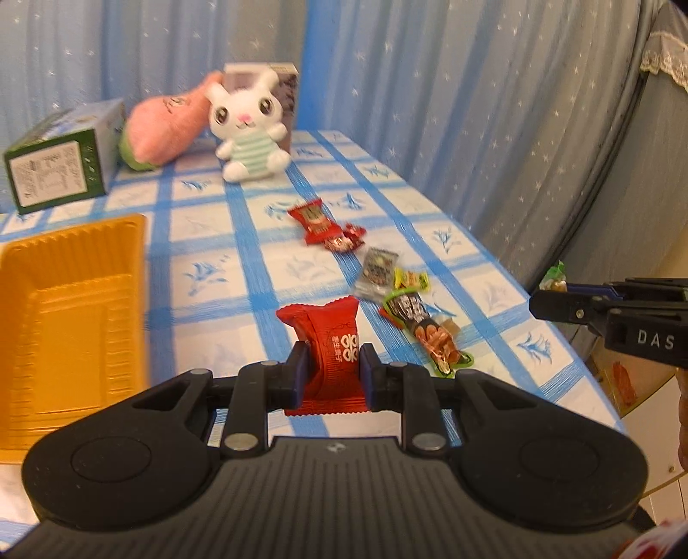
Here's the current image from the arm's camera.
<question>Give the depth of the spot at pixel (196,403) relative to the camera. Measure in inches. Leave out the unit.</question>
<answer>3.0</answer>
<question>What's the z-distance of the spot at pixel (102,57) from the camera? Measure in inches. Leave out the unit.</question>
<answer>20.8</answer>
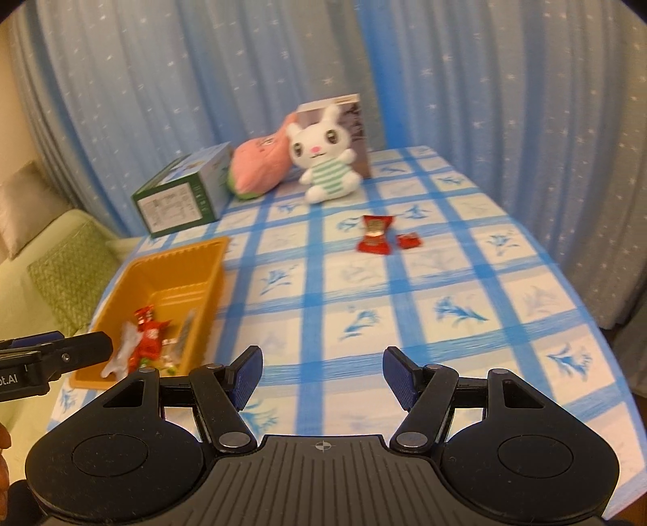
<question>Give the depth of the spot at pixel (485,109) relative to the camera. Measure in inches. Leave out the unit.</question>
<answer>25.1</answer>
<question>What's the z-distance of the spot at pixel (367,417) from the camera? Measure in inches. Leave out the unit.</question>
<answer>10.7</answer>
